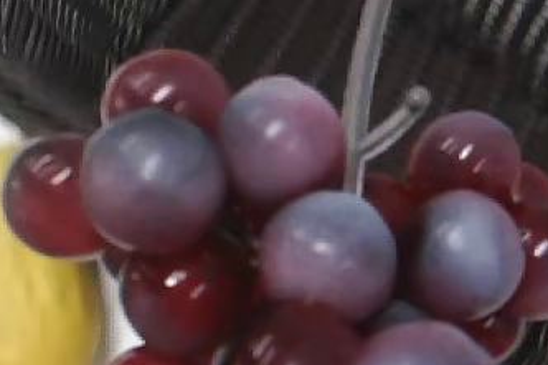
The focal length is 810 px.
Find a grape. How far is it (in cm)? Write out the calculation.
Position in the image: (152, 170)
Edge pixels: (81, 181), (225, 181)
Span in pixels = 225 - 81 = 144 px
Actual span: about 1.9 cm
Depth = focal length * actual span / span in pixels = 810 * 1.9 / 144 = 10.7 cm
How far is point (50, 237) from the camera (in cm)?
11.9
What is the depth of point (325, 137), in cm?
11.4
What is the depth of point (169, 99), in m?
0.116
